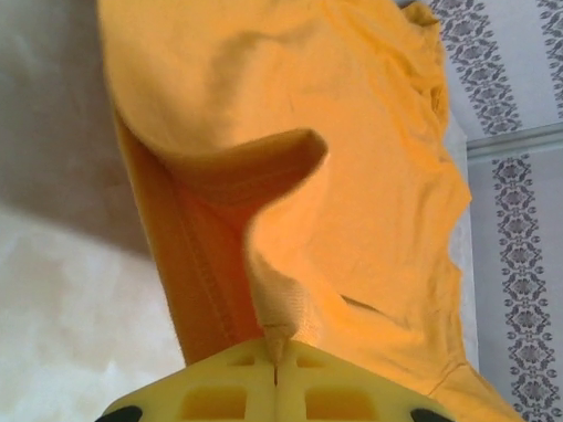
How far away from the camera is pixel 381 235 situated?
1.469ft

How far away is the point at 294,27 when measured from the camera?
13.87 inches

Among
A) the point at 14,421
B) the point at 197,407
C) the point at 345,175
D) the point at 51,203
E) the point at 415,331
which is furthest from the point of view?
the point at 415,331

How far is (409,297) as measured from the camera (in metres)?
0.486

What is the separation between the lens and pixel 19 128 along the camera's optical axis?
0.553 ft

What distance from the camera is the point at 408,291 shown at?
19.11 inches

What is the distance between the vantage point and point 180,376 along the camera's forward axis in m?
0.075

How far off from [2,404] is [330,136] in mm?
303

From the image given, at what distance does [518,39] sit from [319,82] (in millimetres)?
473

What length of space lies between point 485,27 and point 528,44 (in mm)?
83

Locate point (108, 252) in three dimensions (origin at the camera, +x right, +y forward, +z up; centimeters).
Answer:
(-7.8, 19.5, -1.9)

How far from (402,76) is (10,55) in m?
0.453

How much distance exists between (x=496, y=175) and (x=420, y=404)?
0.954m

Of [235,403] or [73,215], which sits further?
[73,215]

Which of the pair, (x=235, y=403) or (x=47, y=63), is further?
(x=47, y=63)

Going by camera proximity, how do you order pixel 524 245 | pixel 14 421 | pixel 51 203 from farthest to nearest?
pixel 524 245 > pixel 51 203 > pixel 14 421

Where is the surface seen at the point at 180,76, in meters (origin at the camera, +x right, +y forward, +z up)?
(-0.056, 0.240, 0.075)

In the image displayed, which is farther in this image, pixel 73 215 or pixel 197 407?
pixel 73 215

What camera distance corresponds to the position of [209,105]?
0.250 m

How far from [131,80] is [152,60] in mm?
24

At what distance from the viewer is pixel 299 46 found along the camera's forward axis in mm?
352

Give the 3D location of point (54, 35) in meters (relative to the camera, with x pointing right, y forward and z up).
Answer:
(-0.099, 0.186, 0.077)

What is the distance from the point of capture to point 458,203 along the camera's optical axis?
670mm
